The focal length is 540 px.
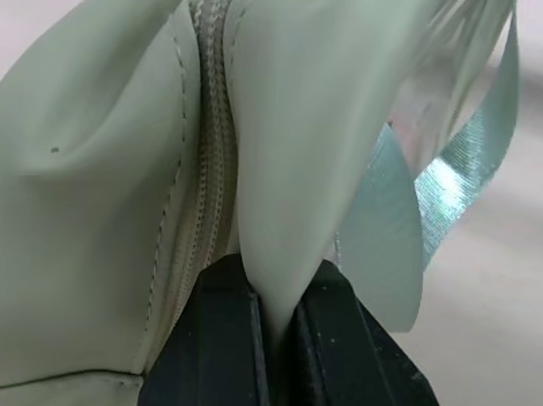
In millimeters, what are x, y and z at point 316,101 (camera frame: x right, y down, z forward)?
(6, -14, 78)

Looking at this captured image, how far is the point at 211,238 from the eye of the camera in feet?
0.326

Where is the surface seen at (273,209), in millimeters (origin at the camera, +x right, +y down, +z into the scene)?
(0, 1, 76)

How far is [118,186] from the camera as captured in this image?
0.097 meters

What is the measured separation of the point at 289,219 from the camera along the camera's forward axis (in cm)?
7.5

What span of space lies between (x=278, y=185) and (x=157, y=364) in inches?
1.20

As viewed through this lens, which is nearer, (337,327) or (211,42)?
(337,327)

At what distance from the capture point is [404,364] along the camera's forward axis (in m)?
0.066

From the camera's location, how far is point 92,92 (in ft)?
0.337

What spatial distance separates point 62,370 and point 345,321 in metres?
0.072

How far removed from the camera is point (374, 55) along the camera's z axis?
0.260 ft

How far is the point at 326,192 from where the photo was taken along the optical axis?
7.4 cm

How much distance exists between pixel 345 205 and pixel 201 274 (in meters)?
0.022

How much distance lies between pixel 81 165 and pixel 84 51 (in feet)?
0.082

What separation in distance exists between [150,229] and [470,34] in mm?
109

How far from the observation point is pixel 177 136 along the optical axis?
9.5 centimetres

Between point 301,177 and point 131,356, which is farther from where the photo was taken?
point 131,356

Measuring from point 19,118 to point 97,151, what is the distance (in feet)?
0.064

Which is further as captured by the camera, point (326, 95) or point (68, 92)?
point (68, 92)

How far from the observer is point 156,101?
0.093 meters

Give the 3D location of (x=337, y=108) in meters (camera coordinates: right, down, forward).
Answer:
(0.009, -0.013, 0.077)
